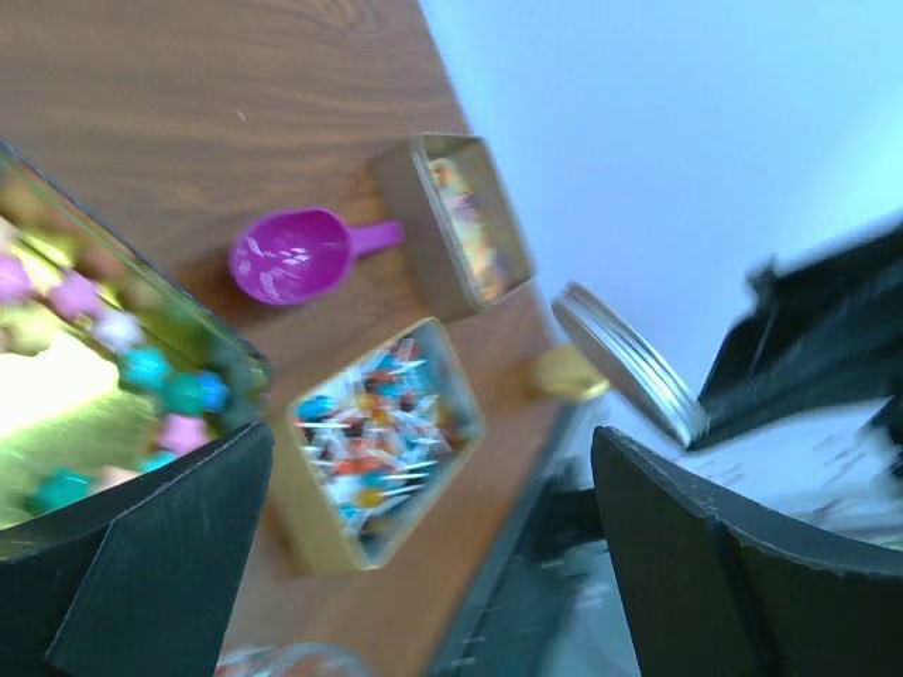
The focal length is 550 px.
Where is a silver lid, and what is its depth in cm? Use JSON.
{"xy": [631, 366], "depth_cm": 20.1}
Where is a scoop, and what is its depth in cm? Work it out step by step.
Pixel: (292, 254)
Endpoints: (295, 208), (334, 287)
Span in pixels = √((334 − 295)² + (287 − 208)²) = 88 px
Real span ≈ 6.3 cm
Distance = focal length × real span / span in pixels = 550 × 6.3 / 88 = 39.4 cm
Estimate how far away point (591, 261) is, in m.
0.851
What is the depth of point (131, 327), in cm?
27.9
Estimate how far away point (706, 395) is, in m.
0.242
